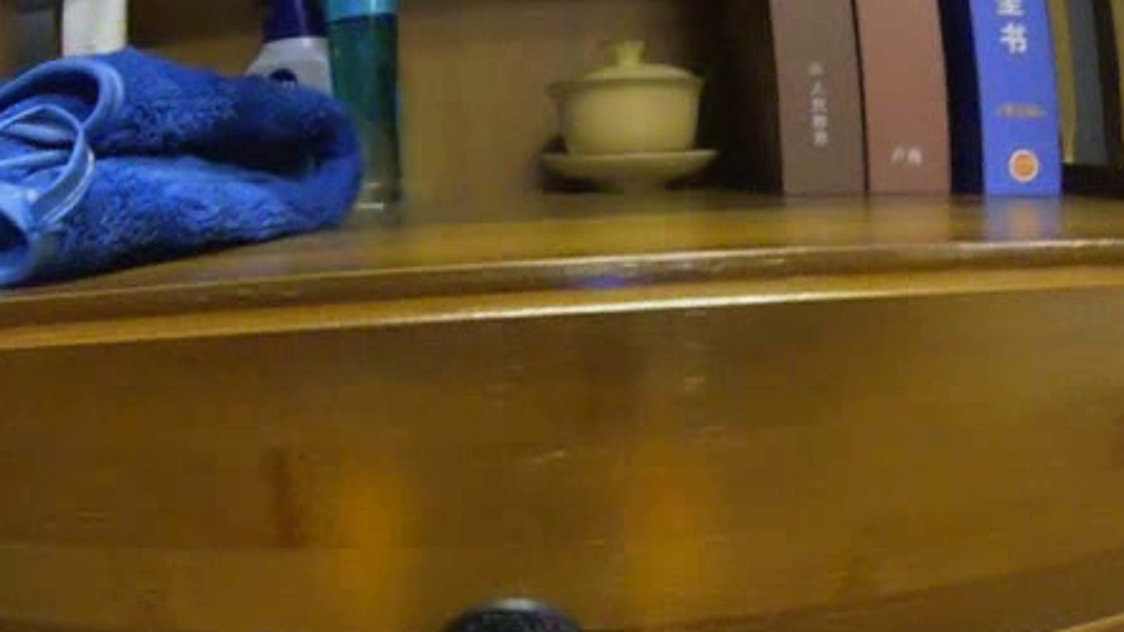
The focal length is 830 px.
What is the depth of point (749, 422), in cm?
13.5
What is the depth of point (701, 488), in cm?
13.8
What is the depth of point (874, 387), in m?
0.134
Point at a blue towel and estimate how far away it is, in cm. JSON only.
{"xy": [34, 201], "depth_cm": 14.6}
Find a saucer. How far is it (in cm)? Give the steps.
Position in the image: (610, 168)
Opposite edges: (552, 170), (704, 168)
Apparent span = sqrt((704 - 552)^2 + (170 - 168)^2) = 152 px
Actual span: about 7.4 cm
Depth = focal length * actual span / apparent span = 830 * 7.4 / 152 = 40.4 cm
